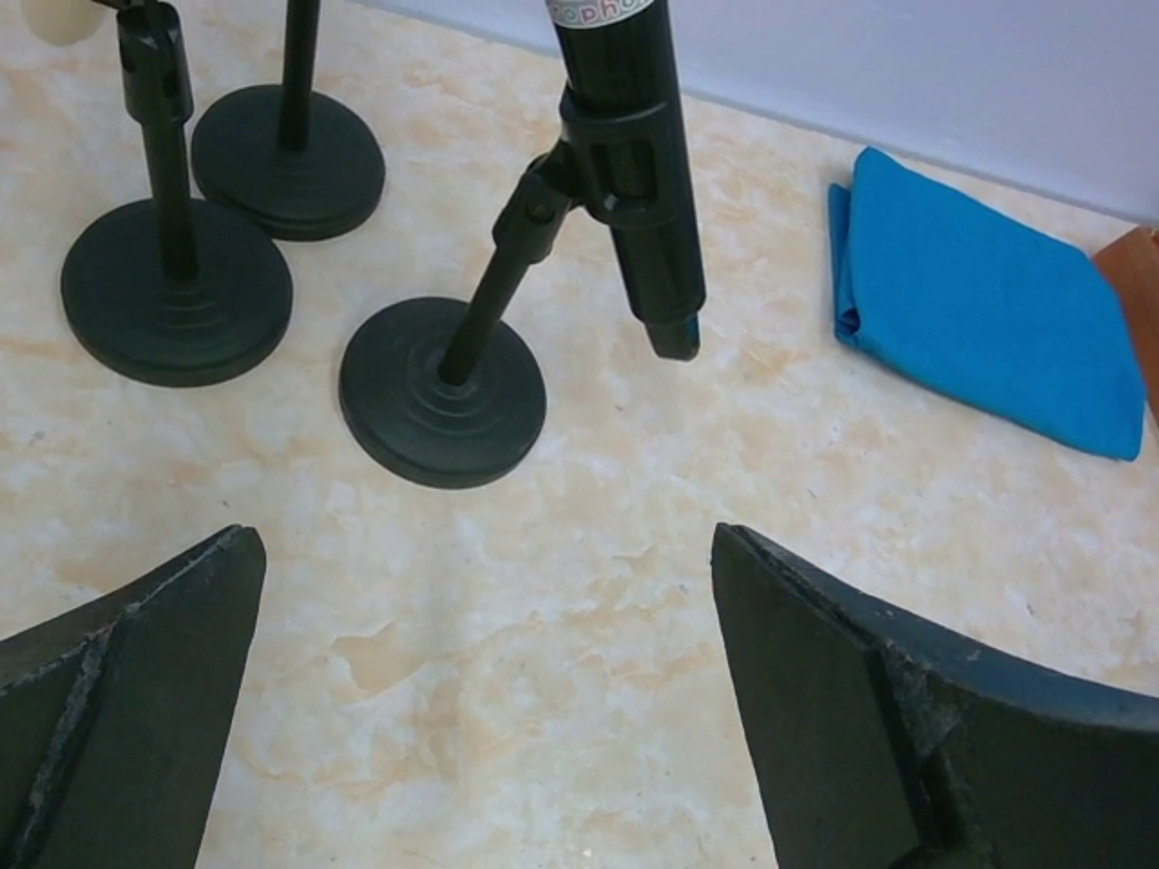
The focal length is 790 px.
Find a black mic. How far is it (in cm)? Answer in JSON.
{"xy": [658, 267], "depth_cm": 29.5}
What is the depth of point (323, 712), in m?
0.339
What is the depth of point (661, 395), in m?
0.472
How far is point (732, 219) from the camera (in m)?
0.565
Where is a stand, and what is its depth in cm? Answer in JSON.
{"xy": [178, 306], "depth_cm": 38.7}
